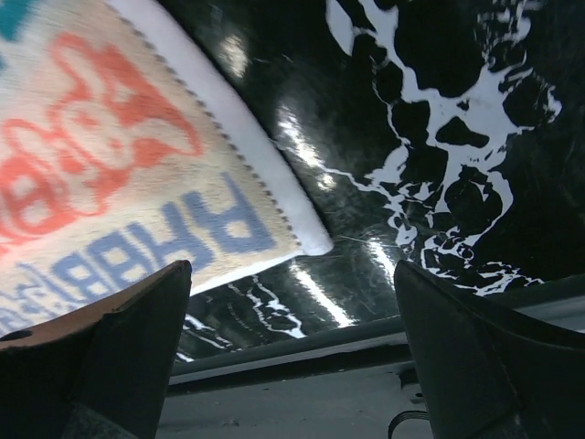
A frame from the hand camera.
Prompt: How far from the camera would you say the spot at pixel (223, 361) is? Use a full sentence.
Response: Relative to the camera, the spot at pixel (223, 361) sits at a depth of 26.8 cm.

Prompt: How long would a straight line from the spot at pixel (420, 405) to the spot at pixel (204, 177) be? Use a full sentence.
Response: The Euclidean distance from the spot at pixel (420, 405) to the spot at pixel (204, 177) measures 21.1 cm.

Prompt: what depth is the spot at pixel (204, 177) at
Use a full sentence.
Response: The depth of the spot at pixel (204, 177) is 15.6 cm.

Prompt: Determine the distance from the spot at pixel (475, 149) to the spot at pixel (358, 139). Use a full sentence.
Response: The distance from the spot at pixel (475, 149) to the spot at pixel (358, 139) is 4.1 cm.

Prompt: How far away from the viewer does the spot at pixel (345, 206) sit? Use a full sentence.
Response: From the lens, the spot at pixel (345, 206) is about 15.3 cm away.

Prompt: Guess how far the spot at pixel (358, 139) is from the lens. Use a full sentence.
Response: The image puts the spot at pixel (358, 139) at a depth of 13.2 cm.

